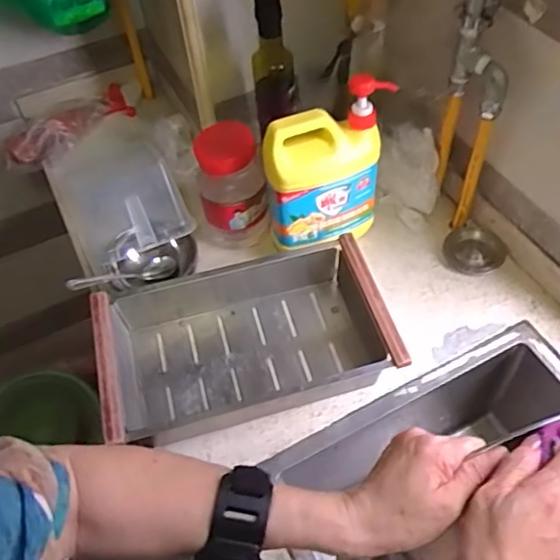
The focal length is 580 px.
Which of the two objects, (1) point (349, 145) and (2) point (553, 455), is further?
(1) point (349, 145)

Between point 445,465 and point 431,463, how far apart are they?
11mm

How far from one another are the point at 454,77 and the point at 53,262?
38.50 inches

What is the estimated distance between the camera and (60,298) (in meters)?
1.43

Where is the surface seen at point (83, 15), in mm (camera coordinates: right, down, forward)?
(-288, -387, 861)

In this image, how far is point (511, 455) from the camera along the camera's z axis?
1.281ft

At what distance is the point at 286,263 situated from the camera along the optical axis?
77.2cm

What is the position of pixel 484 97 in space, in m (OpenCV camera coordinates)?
(0.243, -0.216, 0.680)

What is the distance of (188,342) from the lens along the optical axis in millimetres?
771

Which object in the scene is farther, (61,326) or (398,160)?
(61,326)

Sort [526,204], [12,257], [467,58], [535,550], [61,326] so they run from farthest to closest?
[61,326], [12,257], [526,204], [467,58], [535,550]

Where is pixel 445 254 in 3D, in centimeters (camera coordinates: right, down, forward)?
(24.1, -3.8, 83.6)

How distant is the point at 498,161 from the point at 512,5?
245mm

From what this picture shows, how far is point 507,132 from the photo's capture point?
798 mm

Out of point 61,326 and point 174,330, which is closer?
point 174,330

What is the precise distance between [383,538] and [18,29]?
3.078ft

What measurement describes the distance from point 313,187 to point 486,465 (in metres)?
0.42

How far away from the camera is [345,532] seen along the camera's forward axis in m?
0.38

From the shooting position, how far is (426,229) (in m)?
0.86

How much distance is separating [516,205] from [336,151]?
0.902 ft

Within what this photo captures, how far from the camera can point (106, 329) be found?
0.70 metres

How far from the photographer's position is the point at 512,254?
0.80 meters

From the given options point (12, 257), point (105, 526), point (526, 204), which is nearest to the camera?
point (105, 526)
